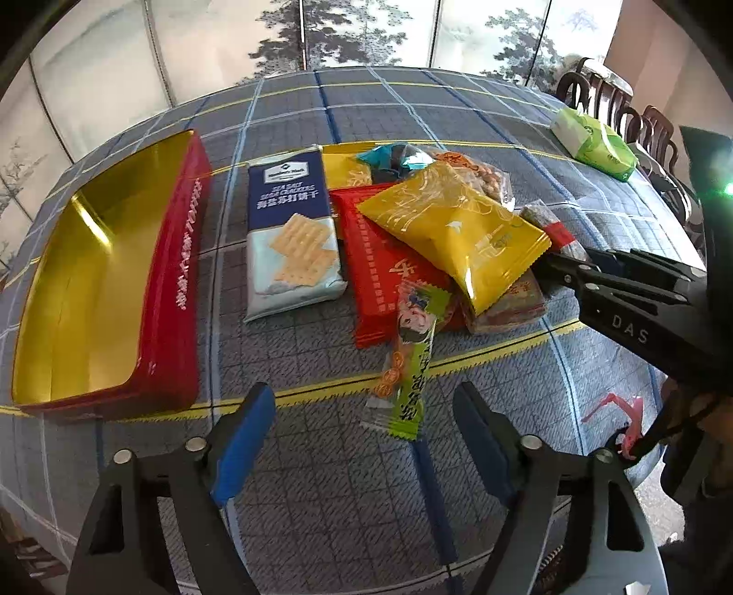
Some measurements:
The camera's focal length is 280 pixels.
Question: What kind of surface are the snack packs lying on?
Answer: A table with a plaid cloth

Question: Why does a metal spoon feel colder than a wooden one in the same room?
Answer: Metal conducts heat away from your hand faster than wood does.

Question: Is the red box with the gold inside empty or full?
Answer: Empty

Question: If I'm looking through this camera, how far away is the green stick snack at (408, 362)? Use metres. Round it.
Answer: 0.13 m.

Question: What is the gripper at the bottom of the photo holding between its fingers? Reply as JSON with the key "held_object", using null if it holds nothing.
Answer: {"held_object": null}

Question: distance camera the red pack at (390, 284)
Use metres. Round it.
Answer: 0.15 m.

